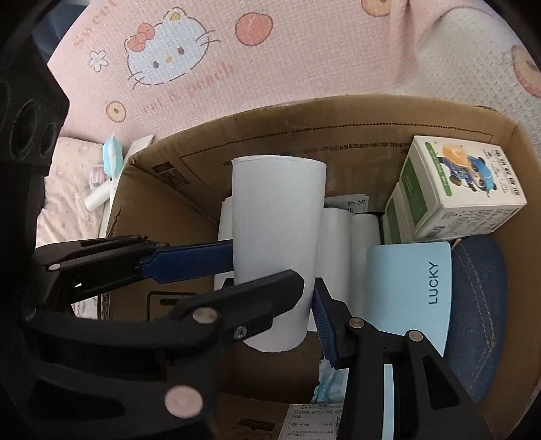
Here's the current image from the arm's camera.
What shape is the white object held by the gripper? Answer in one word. cylinder
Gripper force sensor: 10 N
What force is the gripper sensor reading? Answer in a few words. 10 N
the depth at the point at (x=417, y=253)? Approximately 0.10 m
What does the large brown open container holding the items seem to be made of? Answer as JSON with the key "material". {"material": "cardboard"}
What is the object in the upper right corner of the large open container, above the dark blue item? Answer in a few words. a small box with cartoon figures
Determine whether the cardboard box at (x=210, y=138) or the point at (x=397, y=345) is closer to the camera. The point at (x=397, y=345)
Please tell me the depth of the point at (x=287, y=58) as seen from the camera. Approximately 0.26 m
